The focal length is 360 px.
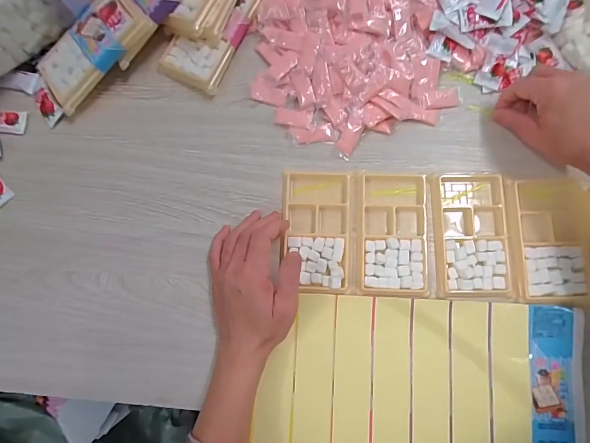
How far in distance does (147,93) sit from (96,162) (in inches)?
4.00

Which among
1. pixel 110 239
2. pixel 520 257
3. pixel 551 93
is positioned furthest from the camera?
pixel 110 239

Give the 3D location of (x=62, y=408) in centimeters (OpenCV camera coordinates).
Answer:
(-45.8, 36.9, 72.7)

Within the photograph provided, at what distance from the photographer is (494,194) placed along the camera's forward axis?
1.293 ft

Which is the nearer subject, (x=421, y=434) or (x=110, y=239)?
(x=421, y=434)

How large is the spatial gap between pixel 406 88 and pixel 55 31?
422 millimetres

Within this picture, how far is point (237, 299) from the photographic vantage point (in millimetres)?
338

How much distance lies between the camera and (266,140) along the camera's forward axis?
1.394ft

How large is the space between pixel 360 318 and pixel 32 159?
0.419 meters

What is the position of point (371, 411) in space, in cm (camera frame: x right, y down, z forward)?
(7.8, 19.5, 36.5)

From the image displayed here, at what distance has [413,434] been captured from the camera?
1.171 ft

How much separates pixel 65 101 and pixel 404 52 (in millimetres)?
391

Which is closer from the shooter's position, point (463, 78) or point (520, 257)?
point (520, 257)

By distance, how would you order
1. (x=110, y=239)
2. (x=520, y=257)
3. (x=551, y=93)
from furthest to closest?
(x=110, y=239), (x=520, y=257), (x=551, y=93)

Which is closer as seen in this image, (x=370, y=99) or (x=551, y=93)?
(x=551, y=93)

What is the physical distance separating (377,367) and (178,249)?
0.813ft

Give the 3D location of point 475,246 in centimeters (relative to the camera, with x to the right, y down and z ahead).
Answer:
(19.2, 2.6, 37.8)

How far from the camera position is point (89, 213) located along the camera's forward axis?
16.76 inches

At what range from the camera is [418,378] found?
36.8 cm

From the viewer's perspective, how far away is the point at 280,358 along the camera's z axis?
0.375 meters

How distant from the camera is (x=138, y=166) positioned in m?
0.435

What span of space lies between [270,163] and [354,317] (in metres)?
0.194

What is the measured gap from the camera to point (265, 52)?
440mm
